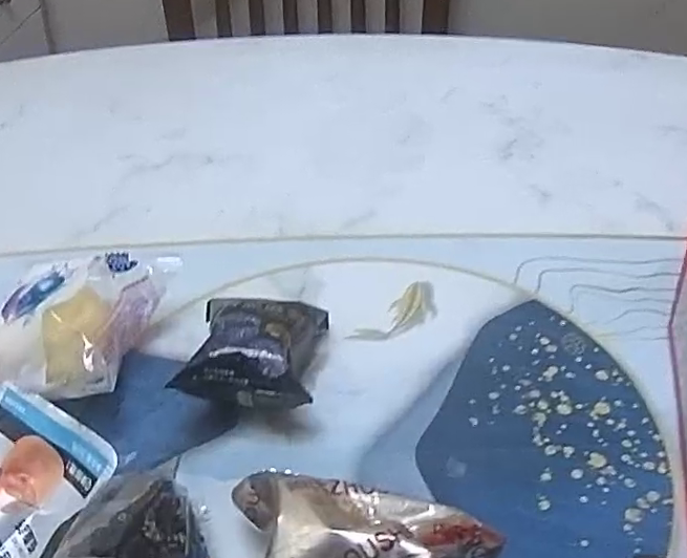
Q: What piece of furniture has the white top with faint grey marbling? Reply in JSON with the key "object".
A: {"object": "table"}
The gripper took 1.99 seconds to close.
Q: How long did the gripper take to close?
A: 1.99 seconds
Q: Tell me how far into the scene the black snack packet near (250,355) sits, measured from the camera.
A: 0.301m
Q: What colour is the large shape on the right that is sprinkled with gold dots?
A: The shape is dark blue.
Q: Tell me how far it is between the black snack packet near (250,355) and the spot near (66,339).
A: 0.075m
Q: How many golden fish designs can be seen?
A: One
